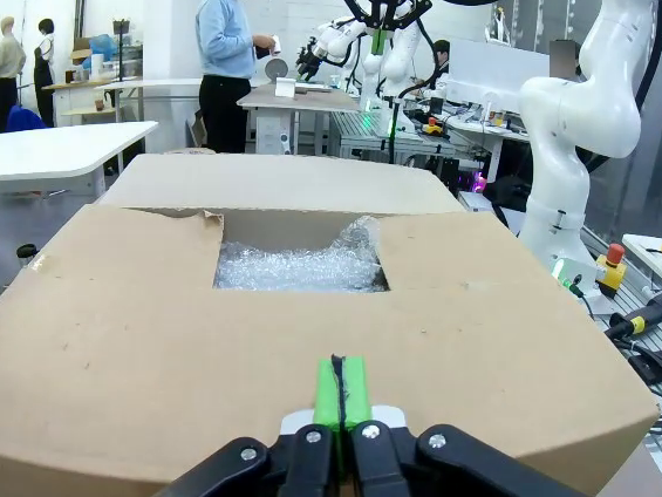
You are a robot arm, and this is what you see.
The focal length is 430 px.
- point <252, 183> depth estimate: 387 millimeters
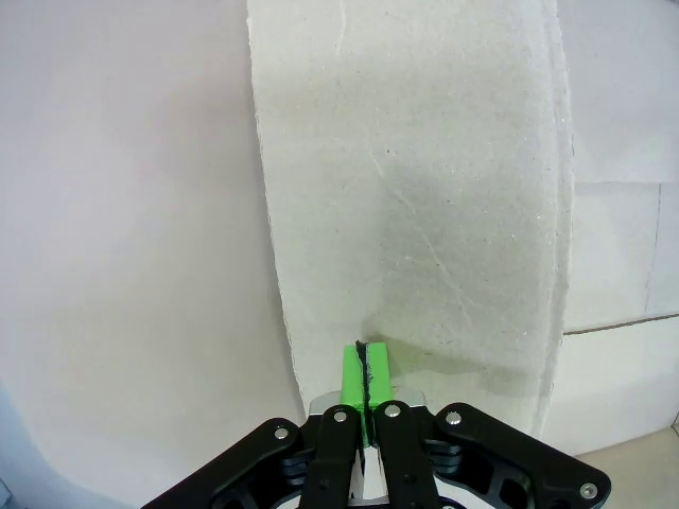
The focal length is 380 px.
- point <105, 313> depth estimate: 240 millimeters
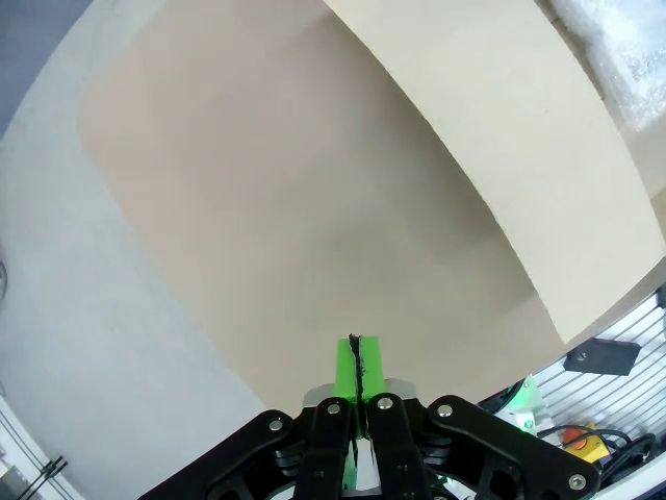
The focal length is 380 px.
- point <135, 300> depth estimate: 1512 millimeters
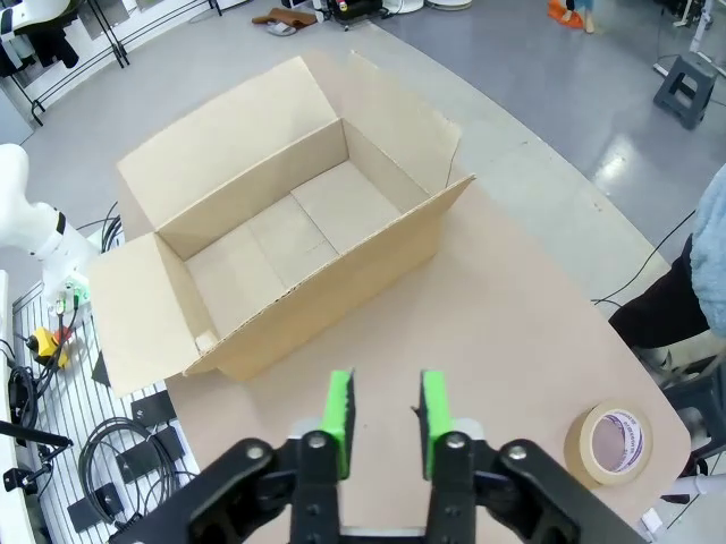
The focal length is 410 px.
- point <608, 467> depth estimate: 423 millimeters
